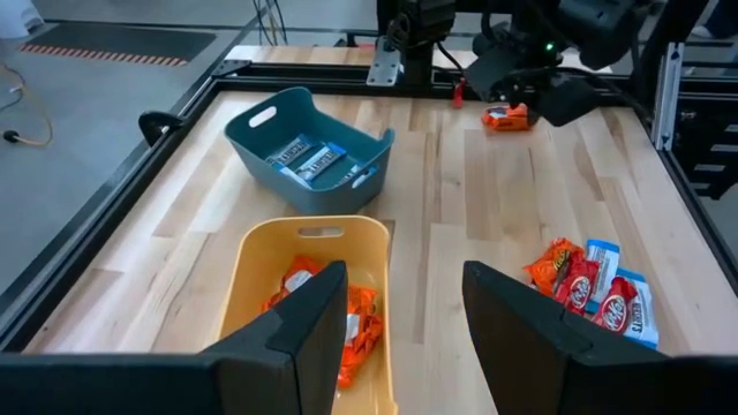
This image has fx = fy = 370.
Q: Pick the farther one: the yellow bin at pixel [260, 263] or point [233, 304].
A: yellow bin at pixel [260, 263]
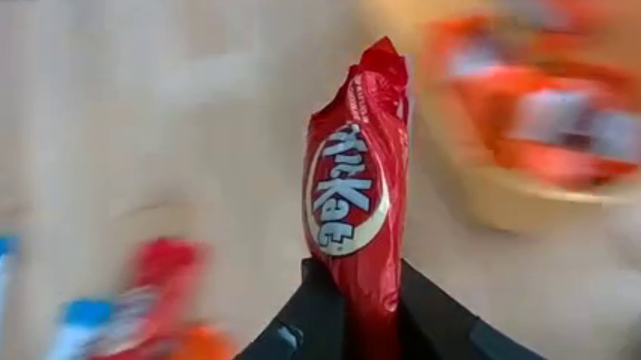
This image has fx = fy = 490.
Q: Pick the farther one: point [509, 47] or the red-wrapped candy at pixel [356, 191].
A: point [509, 47]
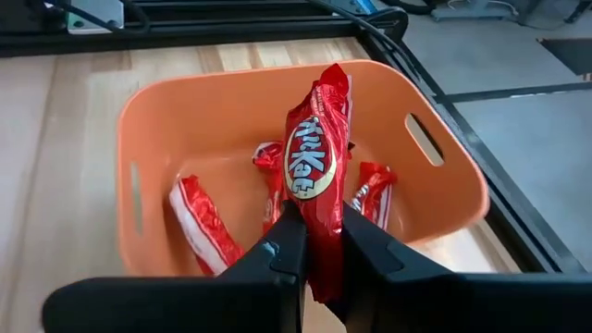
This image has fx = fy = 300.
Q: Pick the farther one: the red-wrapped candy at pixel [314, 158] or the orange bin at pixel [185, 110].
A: orange bin
